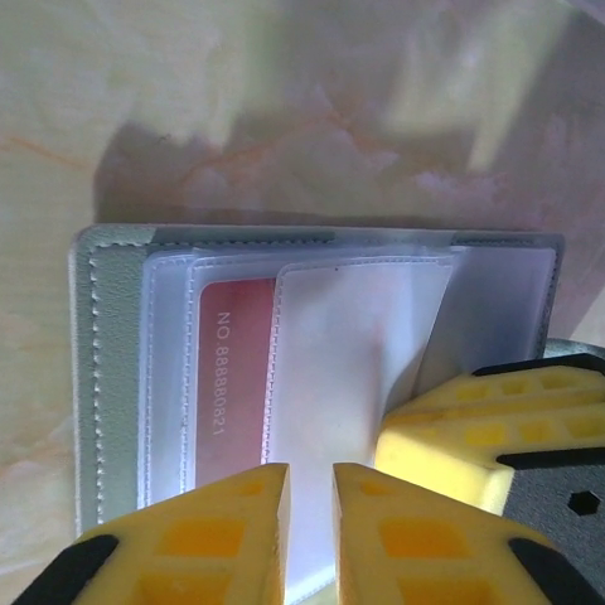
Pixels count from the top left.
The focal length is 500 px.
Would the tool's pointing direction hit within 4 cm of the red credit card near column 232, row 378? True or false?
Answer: true
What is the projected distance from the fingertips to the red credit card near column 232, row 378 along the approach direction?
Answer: 0.015 m
